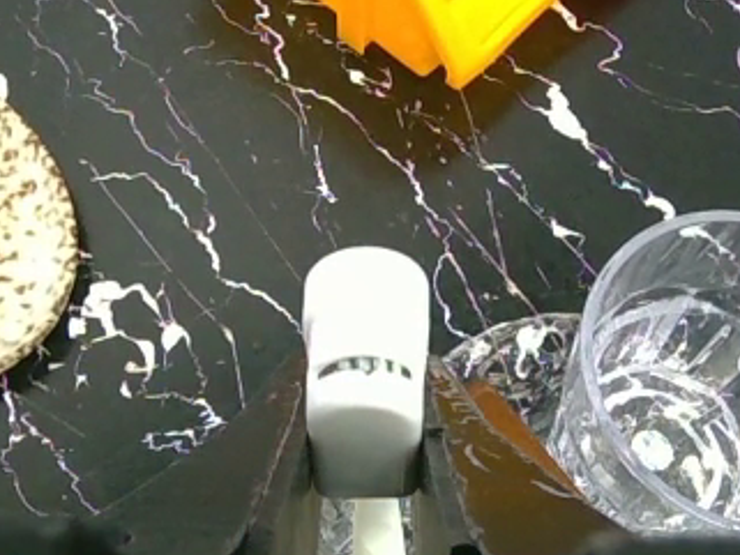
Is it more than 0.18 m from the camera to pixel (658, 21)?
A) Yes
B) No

A

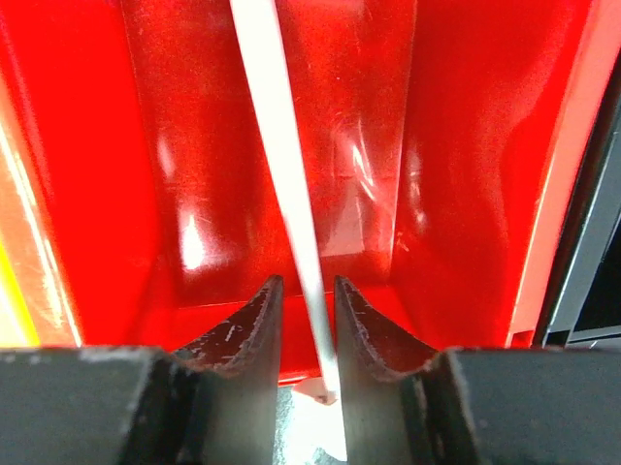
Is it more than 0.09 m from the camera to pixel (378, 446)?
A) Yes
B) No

B

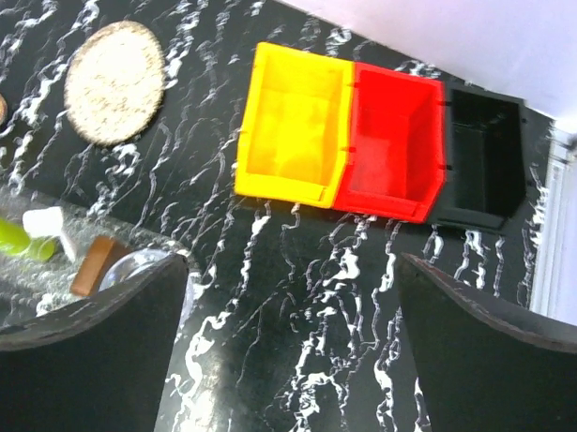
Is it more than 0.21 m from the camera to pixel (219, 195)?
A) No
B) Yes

B

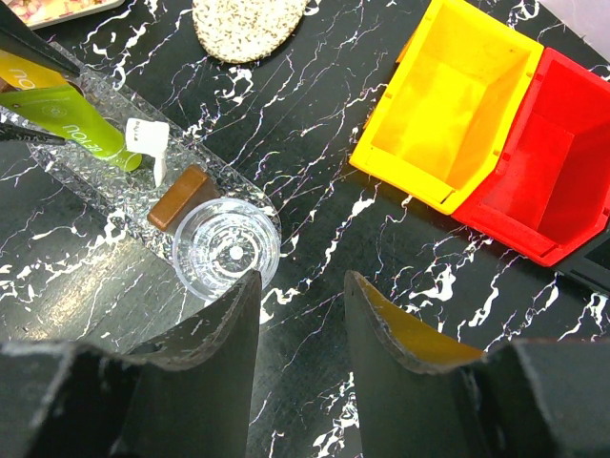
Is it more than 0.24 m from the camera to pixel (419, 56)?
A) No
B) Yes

B

